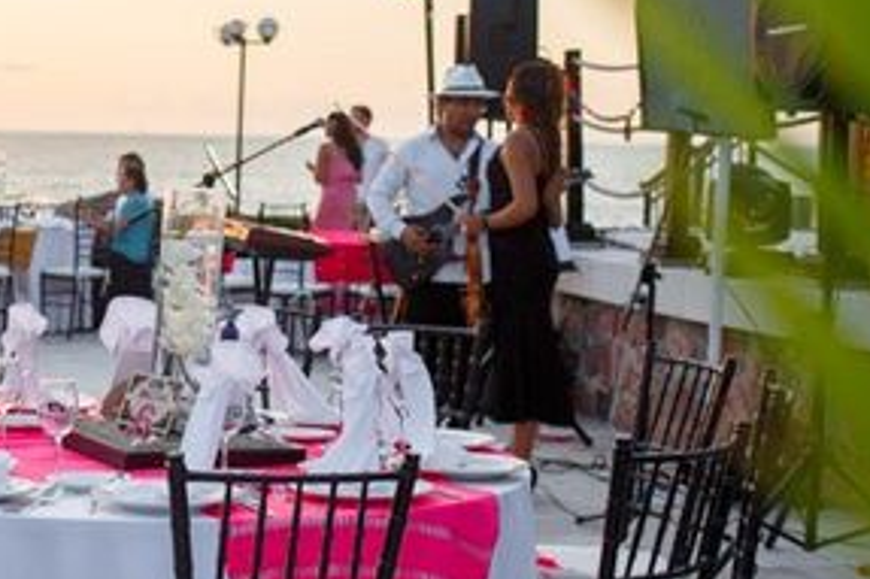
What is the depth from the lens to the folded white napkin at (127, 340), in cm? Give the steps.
Opposite edges: (123, 297), (123, 382)
Physical size across the line of sight ≈ 17.6 cm
Size in pixels = 382 − 297 = 85 px
Focal length ≈ 2070 px
Depth = focal length × physical size ÷ size in pixels = 2070 × 17.6 ÷ 85 = 428.6 cm
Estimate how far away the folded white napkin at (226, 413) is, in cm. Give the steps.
Opposite edges: (244, 341), (188, 469)
Physical size across the line of sight ≈ 23.6 cm
Size in pixels = √((244 − 188)² + (469 − 341)²) = 140 px
Depth = focal length × physical size ÷ size in pixels = 2070 × 23.6 ÷ 140 = 348.9 cm
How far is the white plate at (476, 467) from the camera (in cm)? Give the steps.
Opposite edges: (423, 468), (529, 468)
Physical size across the line of sight ≈ 18.7 cm
Size in pixels = 529 − 423 = 106 px
Depth = focal length × physical size ÷ size in pixels = 2070 × 18.7 ÷ 106 = 365.2 cm
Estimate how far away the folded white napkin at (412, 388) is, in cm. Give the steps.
Opposite edges: (391, 331), (427, 465)
Physical size across the line of sight ≈ 25.2 cm
Size in pixels = √((427 − 391)² + (465 − 331)²) = 139 px
Depth = focal length × physical size ÷ size in pixels = 2070 × 25.2 ÷ 139 = 375.3 cm
